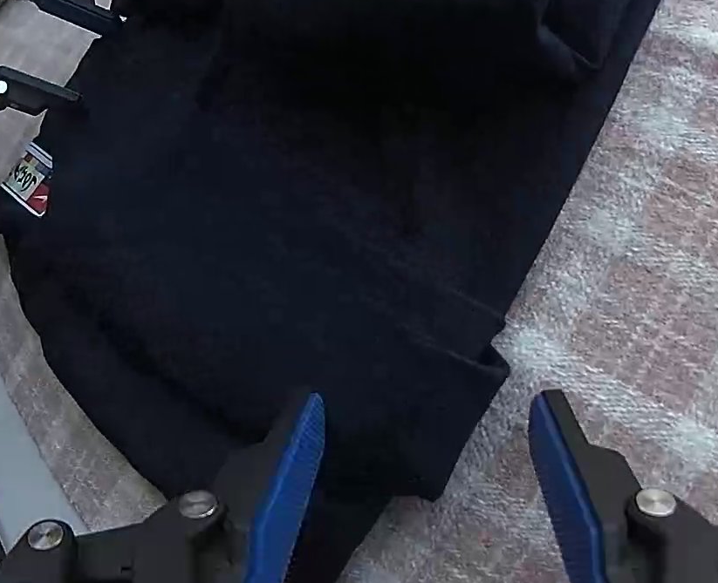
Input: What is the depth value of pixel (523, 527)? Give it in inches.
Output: It's about 4.7 in away.
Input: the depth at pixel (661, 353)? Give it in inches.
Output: Approximately 4.6 in.
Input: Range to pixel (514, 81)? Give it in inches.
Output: 5.4 in, roughly.
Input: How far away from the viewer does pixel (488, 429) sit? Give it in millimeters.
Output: About 130 mm.
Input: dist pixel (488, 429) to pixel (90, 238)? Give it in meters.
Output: 0.158 m or so.
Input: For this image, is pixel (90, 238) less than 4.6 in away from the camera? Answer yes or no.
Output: no
